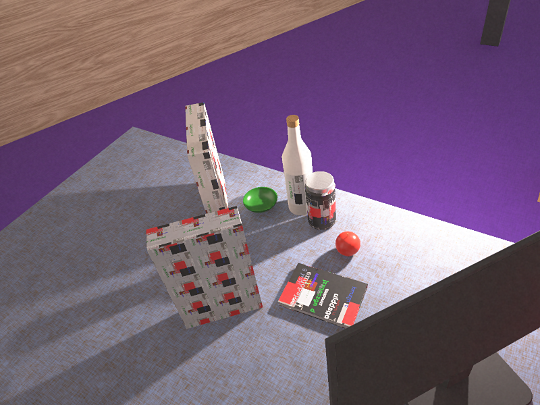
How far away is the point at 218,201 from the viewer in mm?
1145

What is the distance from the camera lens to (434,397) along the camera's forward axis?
847mm

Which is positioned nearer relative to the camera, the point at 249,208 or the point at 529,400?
the point at 529,400

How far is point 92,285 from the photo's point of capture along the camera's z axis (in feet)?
3.806

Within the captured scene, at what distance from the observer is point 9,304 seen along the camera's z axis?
1.151 m

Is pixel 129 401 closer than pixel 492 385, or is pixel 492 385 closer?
pixel 492 385

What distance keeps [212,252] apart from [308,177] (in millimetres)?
368

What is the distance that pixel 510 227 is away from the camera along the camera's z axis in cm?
202.8

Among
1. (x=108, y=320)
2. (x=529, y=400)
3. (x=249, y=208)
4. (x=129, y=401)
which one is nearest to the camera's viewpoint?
(x=529, y=400)

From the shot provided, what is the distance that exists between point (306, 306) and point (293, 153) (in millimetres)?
373

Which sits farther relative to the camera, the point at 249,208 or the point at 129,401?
the point at 249,208

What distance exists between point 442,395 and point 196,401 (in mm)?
490

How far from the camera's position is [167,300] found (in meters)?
1.096

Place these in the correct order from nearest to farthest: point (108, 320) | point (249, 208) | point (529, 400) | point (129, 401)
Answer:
1. point (529, 400)
2. point (129, 401)
3. point (108, 320)
4. point (249, 208)

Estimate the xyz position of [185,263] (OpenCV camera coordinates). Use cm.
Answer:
(-16.9, 12.2, 87.9)

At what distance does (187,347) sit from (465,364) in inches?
22.75

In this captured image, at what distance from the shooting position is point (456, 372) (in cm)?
78.2

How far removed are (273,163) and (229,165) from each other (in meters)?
1.139

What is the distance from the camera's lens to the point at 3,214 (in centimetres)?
254.6

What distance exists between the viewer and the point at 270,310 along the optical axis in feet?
3.414

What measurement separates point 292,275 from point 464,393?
43.9 cm

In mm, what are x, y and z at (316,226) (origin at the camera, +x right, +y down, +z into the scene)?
(126, 64, 1184)

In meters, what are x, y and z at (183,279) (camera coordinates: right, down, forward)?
(-0.178, 0.160, 0.911)
